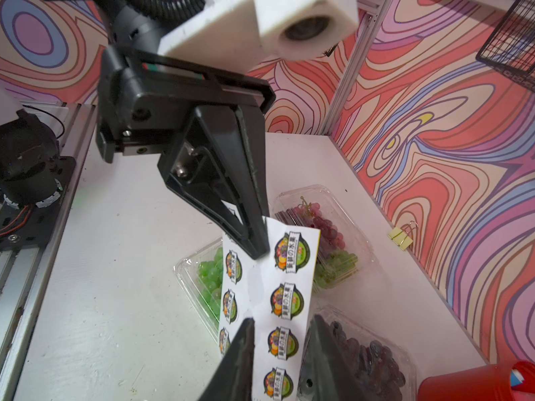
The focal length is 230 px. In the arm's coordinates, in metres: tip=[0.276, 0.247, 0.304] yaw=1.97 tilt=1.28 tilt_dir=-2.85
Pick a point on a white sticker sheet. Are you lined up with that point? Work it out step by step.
White sticker sheet: pixel (267, 284)
Where the gripper would land if lowered vertically: (256, 360)
Offset right in the picture ≈ -0.003 m
Offset up in the picture ≈ 0.029 m
Picture right, in the arm's axes = (cos(yaw), sin(yaw)) = (cos(1.97), sin(1.97)) = (-0.389, 0.921)
Picture up, in the arm's axes = (-sin(yaw), cos(yaw)) = (-0.921, -0.389)
Move = offset right × picture right + offset up × picture up = -0.003 × (-0.389, 0.921) + 0.029 × (-0.921, -0.389) = (-0.026, -0.014) m
Goal = tip + move = (0.276, 0.247) + (-0.026, -0.014) = (0.250, 0.233) m
Distance to move = √((-0.026)² + (-0.014)²) = 0.030 m
Lined up (within 0.02 m)? 0.030 ≥ 0.02, so no
